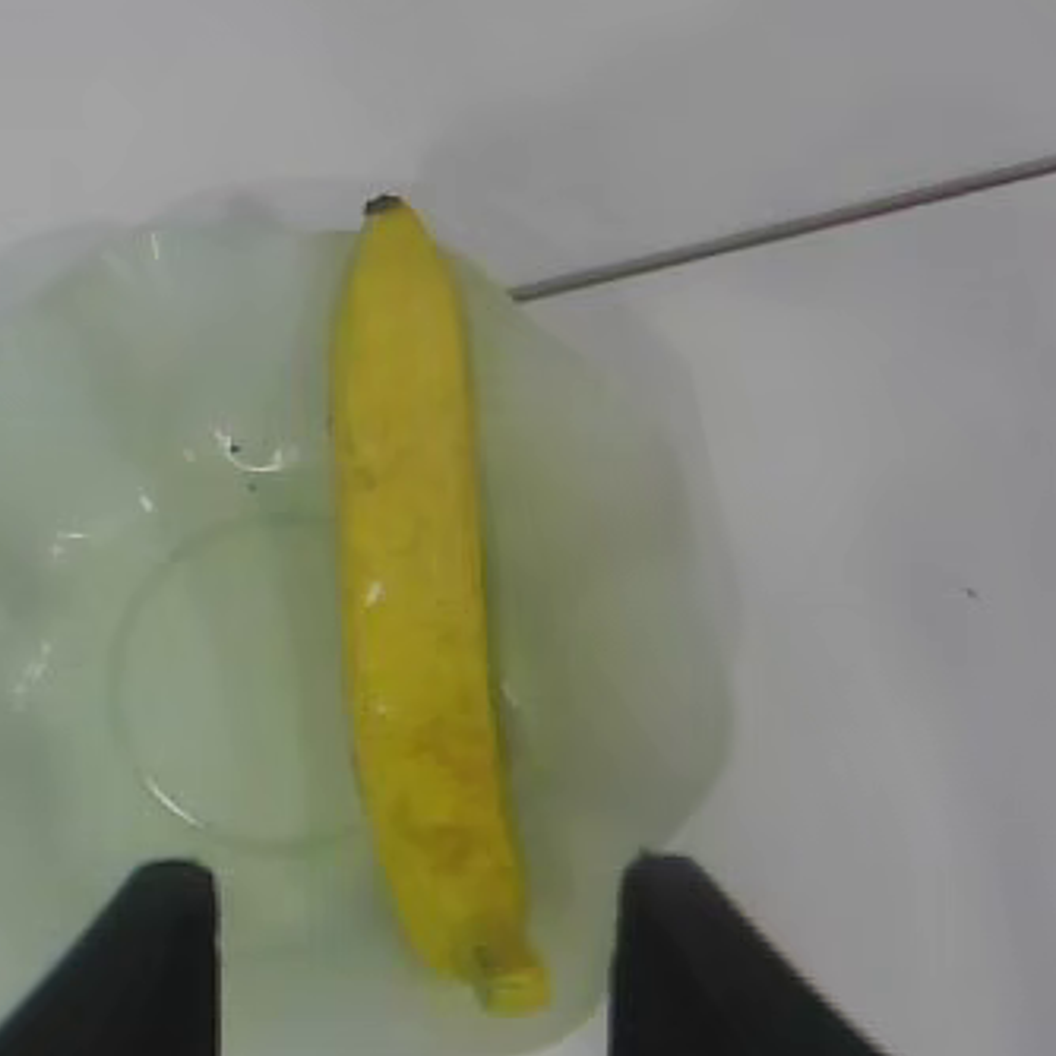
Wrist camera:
Next: overall length of the banana. Around 19.0 centimeters.
Find the true width of the banana. Around 3.6 centimeters.
What's the distance from my viewpoint to the banana? Around 38.5 centimeters.
